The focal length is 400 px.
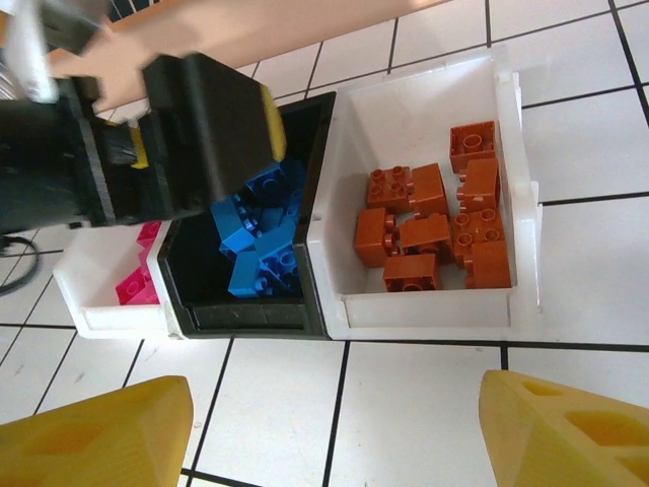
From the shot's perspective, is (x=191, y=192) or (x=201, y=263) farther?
(x=201, y=263)

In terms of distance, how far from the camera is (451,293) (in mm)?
217

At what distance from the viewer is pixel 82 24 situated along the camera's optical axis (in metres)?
0.182

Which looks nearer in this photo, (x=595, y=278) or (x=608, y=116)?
(x=595, y=278)

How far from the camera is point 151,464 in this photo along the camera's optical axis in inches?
2.93

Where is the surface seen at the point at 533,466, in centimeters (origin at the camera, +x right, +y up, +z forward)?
(3.7, -3.9, 7.0)

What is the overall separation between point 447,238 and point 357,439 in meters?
0.134

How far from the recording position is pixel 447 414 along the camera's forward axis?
0.228m

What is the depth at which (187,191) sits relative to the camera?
16.8cm

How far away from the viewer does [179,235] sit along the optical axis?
29.3cm

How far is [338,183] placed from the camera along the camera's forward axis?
25.7cm

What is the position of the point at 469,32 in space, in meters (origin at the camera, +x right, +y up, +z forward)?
(0.148, 0.220, 0.406)

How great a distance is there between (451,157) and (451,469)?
7.98 inches

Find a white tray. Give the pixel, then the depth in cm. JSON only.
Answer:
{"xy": [101, 315], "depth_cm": 33.2}

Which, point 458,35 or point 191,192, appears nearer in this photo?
point 191,192

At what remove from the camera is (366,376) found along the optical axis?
0.850 ft

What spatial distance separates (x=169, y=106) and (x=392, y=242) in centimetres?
16.5

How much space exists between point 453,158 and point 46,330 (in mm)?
446
